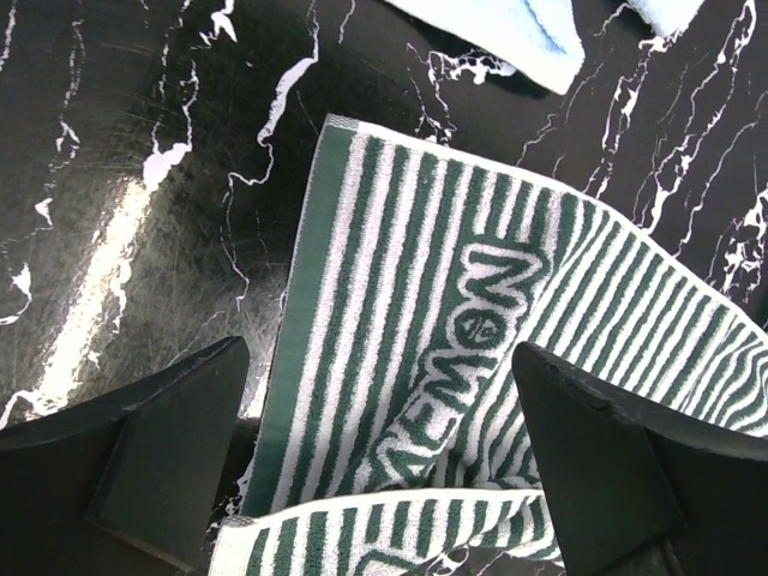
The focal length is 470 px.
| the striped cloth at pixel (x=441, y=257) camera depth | 272 mm |
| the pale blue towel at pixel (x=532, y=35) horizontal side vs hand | right |
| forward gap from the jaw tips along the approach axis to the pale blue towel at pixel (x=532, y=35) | 181 mm |
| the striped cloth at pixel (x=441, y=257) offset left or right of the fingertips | right by 33 mm |
